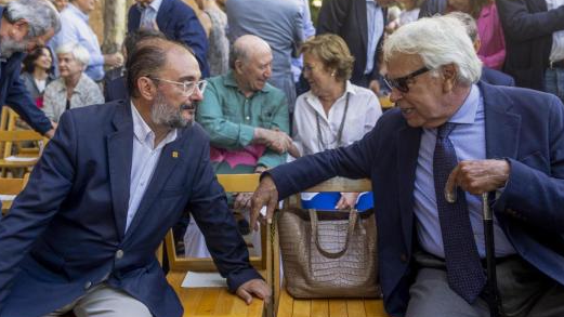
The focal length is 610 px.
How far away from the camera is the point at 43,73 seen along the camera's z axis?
6.18 meters

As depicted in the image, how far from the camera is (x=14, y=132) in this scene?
457cm

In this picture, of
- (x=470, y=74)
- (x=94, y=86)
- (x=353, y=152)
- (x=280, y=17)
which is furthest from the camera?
(x=94, y=86)

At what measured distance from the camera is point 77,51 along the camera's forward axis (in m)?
5.37

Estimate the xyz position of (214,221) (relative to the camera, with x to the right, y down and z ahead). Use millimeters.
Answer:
(-278, 260, 2539)

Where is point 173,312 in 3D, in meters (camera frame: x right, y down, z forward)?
(-0.41, 0.59, 2.33)

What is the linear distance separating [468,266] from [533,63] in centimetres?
205

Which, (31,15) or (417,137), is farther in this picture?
(31,15)

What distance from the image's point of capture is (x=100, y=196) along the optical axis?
90.4 inches

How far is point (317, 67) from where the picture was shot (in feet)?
11.8

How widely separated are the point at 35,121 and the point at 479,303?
2968mm

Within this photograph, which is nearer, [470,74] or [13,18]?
[470,74]

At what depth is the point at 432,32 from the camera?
219cm

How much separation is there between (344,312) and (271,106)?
1.67 metres

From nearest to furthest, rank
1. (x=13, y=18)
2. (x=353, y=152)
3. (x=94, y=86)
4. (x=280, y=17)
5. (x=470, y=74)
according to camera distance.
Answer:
(x=470, y=74), (x=353, y=152), (x=13, y=18), (x=280, y=17), (x=94, y=86)

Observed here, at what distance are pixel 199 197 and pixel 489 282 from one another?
1168 millimetres

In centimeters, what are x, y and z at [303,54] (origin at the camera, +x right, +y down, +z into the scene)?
(13, -62, 367)

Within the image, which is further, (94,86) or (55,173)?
(94,86)

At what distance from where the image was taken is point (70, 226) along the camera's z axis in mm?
2351

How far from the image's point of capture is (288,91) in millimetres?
4600

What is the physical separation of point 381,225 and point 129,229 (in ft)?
3.25

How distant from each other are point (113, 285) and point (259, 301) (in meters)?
0.58

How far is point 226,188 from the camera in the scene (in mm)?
2760
